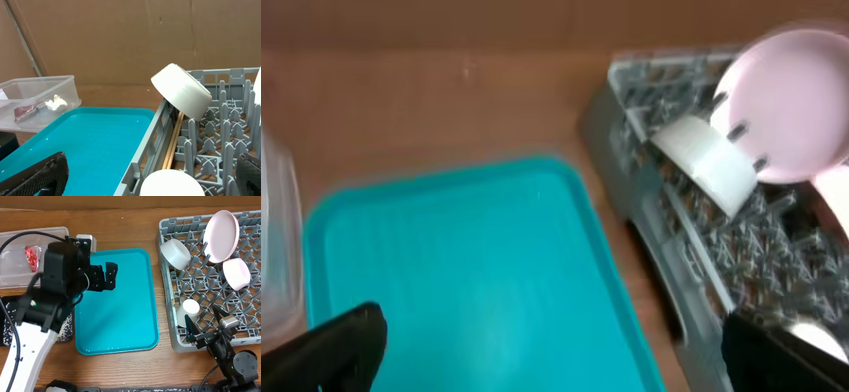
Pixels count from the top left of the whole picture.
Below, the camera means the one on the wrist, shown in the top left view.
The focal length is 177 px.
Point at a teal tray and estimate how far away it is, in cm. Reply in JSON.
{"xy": [82, 141], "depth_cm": 43.0}
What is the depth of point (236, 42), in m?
0.522
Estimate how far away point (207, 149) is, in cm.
32.3
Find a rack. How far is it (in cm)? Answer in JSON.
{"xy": [142, 158], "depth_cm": 22.6}
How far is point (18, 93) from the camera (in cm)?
65.6
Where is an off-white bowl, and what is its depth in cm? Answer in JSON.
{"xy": [181, 90], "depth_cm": 27.3}
